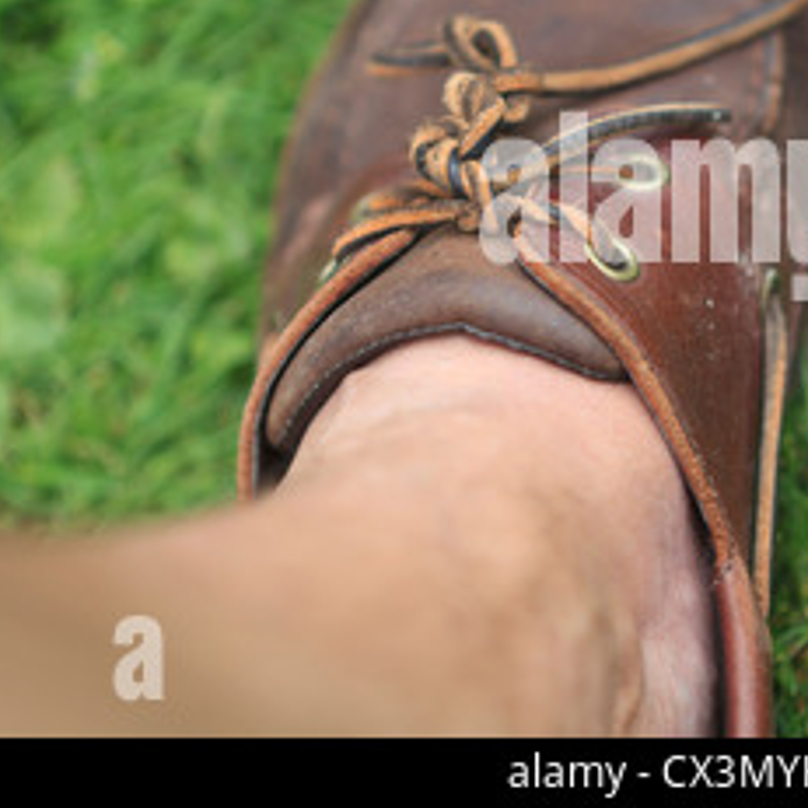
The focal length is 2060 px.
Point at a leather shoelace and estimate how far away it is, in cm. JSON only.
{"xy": [515, 85], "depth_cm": 37.5}
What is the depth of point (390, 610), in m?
0.285
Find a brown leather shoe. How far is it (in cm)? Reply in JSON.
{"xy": [655, 43], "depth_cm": 40.6}
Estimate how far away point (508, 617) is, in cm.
29.6
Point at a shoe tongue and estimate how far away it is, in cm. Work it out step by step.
Location: (414, 316)
Edges: (271, 386), (550, 295)
Size in the image = √((550 - 271)² + (386 - 295)²) = 293 px
True size ≈ 4.8 cm
Distance = focal length · true size / size in the image = 2060 · 4.8 / 293 = 33.7 cm
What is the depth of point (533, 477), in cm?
31.9
